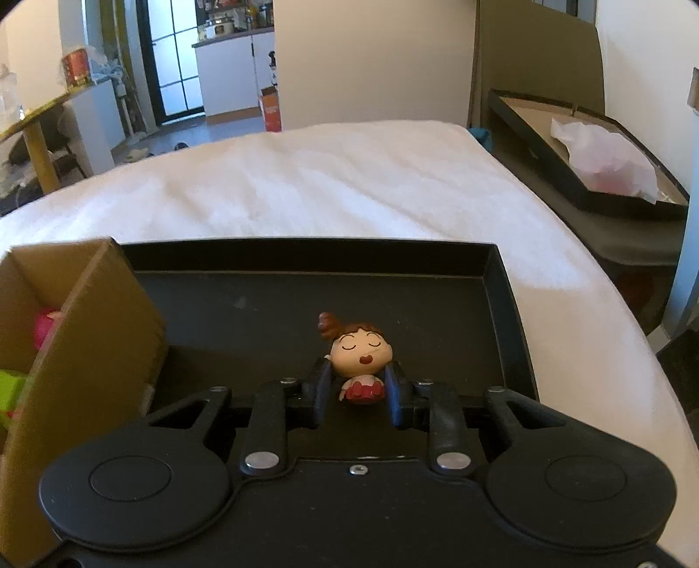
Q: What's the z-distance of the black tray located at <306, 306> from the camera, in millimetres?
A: 234
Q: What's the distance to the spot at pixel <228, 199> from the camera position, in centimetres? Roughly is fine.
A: 38
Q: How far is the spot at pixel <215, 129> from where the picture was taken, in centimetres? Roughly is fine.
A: 220
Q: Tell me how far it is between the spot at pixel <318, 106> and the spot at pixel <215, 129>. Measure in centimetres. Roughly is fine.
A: 134
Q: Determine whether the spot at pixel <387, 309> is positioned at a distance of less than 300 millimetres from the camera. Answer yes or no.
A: yes
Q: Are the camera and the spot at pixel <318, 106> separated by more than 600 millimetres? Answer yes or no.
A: yes
